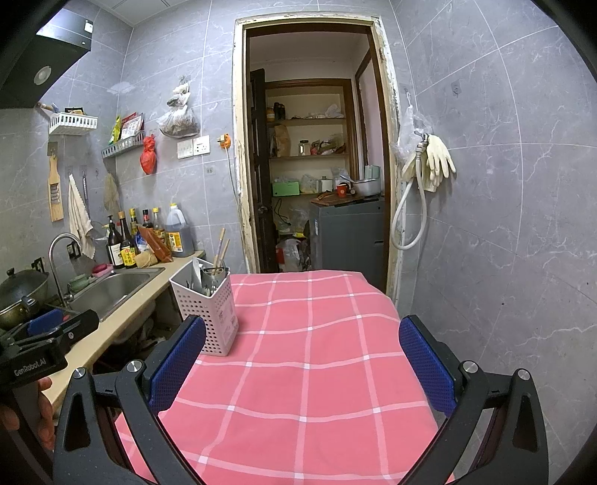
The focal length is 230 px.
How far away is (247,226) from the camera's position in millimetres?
1046

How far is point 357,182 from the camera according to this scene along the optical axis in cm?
147.8

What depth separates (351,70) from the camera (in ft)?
5.705

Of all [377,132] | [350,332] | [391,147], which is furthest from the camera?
[377,132]

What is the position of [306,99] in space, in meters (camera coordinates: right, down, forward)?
(0.061, -1.563, 1.989)

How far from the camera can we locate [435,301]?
88.1 centimetres

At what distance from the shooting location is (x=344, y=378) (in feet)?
1.051

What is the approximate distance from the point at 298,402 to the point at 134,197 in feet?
4.077

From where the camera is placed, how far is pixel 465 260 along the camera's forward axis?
66.4cm

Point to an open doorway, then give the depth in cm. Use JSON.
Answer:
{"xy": [317, 168], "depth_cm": 223.9}

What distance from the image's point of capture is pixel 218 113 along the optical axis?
0.869 meters

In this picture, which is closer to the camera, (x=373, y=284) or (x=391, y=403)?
(x=391, y=403)

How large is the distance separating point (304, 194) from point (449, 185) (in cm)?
162.2

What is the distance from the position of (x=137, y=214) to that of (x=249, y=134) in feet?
2.415

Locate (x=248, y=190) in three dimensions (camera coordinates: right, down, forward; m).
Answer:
(-0.238, -0.282, 1.011)

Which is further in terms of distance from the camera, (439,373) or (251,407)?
(251,407)

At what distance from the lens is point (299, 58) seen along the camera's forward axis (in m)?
1.712

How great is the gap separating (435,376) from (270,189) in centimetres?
198.3
